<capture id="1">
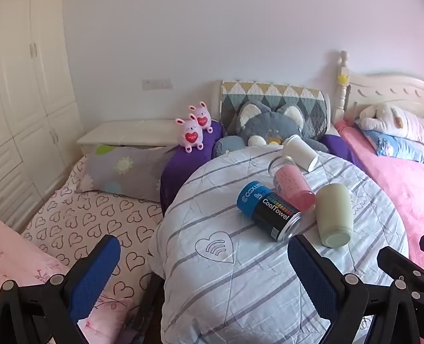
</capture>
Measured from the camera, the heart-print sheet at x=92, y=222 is 91 centimetres away.
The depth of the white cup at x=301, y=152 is 49 centimetres.
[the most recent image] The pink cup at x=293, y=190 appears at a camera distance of 36 centimetres.
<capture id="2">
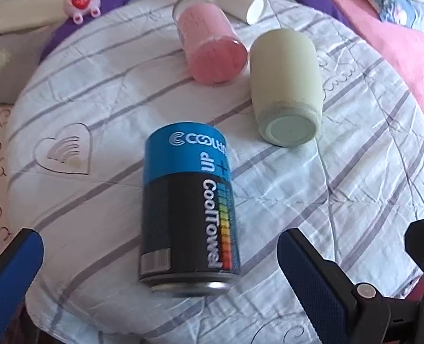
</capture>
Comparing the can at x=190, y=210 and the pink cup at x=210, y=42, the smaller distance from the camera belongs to the can.
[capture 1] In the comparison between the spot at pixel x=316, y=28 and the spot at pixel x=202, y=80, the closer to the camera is the spot at pixel x=316, y=28.
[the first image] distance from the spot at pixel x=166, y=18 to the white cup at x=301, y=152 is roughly 130 centimetres
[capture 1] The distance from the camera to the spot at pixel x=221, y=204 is 41 centimetres.
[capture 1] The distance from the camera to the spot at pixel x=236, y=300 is 24 centimetres.
